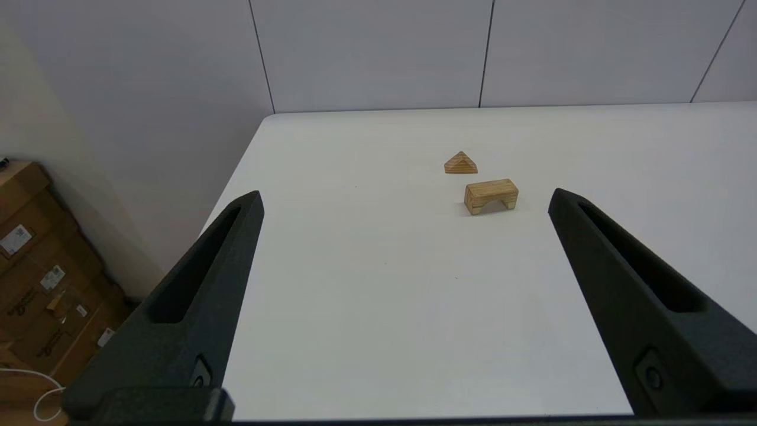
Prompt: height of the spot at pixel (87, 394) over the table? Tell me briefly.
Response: It's 26.2 cm up.

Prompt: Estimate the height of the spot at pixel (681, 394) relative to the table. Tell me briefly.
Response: It's 25.0 cm up.

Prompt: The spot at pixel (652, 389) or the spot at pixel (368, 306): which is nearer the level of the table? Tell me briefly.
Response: It's the spot at pixel (368, 306).

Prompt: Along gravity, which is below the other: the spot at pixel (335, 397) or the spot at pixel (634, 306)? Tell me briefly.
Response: It's the spot at pixel (335, 397).

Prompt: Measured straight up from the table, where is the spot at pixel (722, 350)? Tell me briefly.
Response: It's 25.9 cm up.

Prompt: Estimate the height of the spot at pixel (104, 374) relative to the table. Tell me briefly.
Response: Its height is 26.1 cm.

